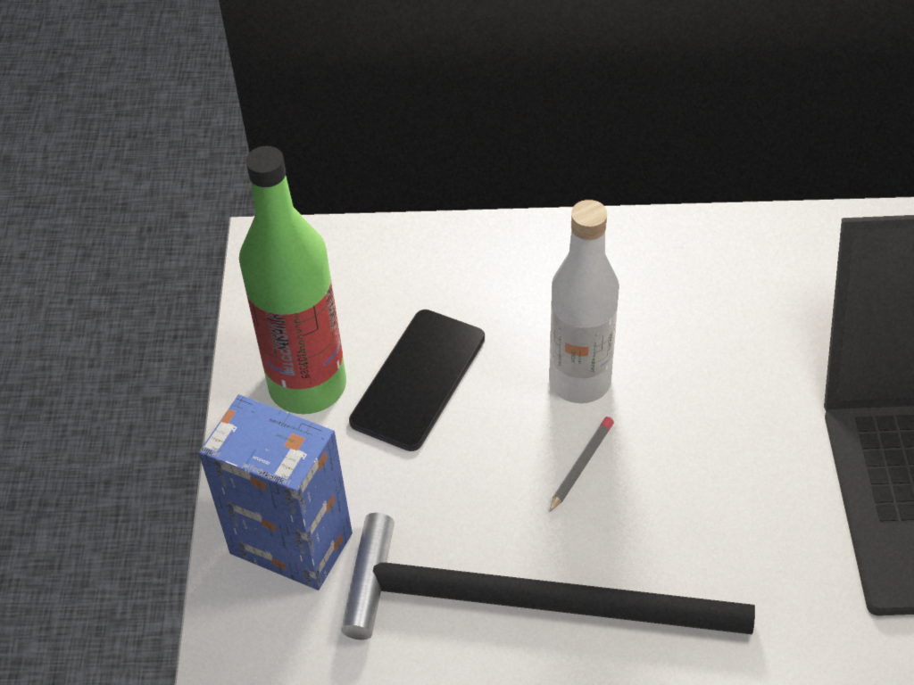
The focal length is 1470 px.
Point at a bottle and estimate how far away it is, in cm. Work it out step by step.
Pixel: (584, 310)
Edge pixels: (550, 299), (617, 303)
Size in pixels = √((617 - 550)² + (303 - 299)²) = 67 px
Real size ≈ 5.9 cm
Depth = focal length × real size / size in pixels = 1470 × 5.9 / 67 = 129.4 cm
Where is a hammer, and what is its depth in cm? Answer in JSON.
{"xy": [518, 592], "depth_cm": 124.0}
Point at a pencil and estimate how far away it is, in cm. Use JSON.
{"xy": [581, 462], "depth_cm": 133.6}
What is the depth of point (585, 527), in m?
1.305
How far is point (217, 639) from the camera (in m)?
1.249
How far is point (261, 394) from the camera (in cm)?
140.7
